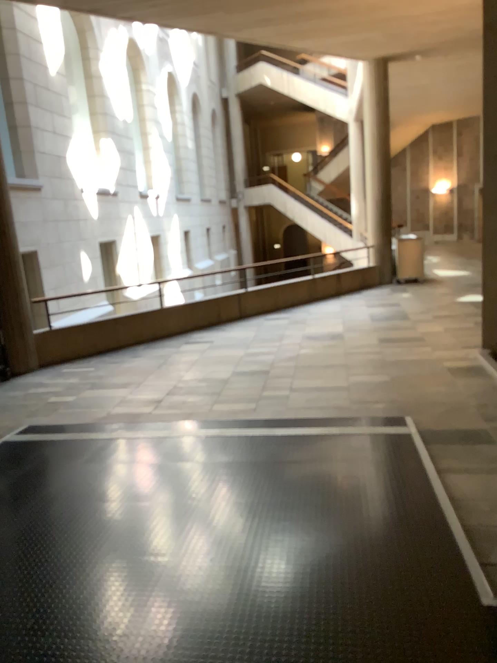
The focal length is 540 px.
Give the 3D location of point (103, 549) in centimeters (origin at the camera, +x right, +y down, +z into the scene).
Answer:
(-76, 119, 285)

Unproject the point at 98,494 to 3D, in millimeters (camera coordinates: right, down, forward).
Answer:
(-967, 1105, 3506)

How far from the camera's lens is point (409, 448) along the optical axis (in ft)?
13.2

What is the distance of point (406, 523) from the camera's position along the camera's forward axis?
9.60ft

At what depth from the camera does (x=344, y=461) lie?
381cm

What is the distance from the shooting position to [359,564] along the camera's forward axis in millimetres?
2568

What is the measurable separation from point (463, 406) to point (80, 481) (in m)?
3.29

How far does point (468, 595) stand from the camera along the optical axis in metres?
2.33

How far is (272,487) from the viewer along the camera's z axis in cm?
344

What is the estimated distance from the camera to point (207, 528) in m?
2.98

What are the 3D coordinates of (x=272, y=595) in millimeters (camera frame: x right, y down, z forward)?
(108, 1198, 2387)

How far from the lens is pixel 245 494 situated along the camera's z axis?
335cm

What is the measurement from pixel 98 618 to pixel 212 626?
495mm

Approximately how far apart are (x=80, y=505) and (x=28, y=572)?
2.29ft

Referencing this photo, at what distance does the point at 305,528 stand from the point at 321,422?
1.73 meters

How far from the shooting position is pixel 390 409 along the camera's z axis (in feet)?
15.9
